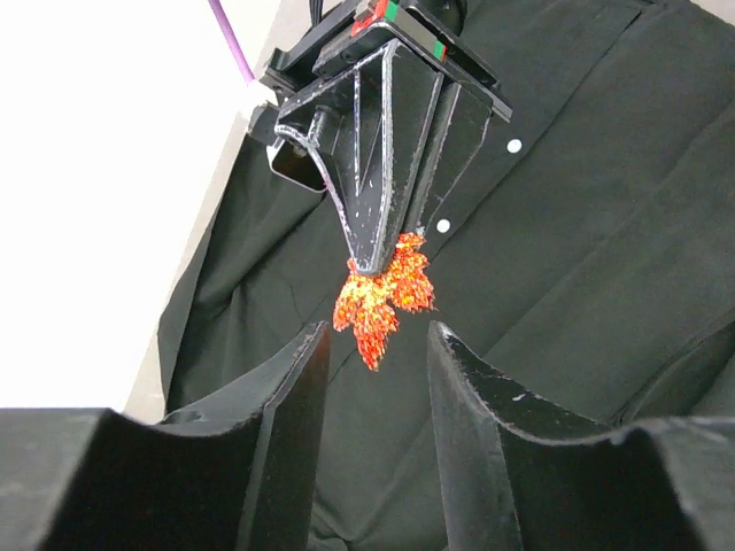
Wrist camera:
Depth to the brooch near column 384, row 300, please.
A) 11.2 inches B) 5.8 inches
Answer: B
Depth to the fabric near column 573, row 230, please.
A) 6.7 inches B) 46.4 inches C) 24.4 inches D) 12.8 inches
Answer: D
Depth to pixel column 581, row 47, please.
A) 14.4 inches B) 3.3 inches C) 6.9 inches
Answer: A
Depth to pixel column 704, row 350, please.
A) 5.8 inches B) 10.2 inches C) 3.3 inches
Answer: B
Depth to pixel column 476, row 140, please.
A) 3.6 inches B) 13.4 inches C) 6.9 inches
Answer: C
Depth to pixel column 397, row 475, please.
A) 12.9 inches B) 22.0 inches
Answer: A
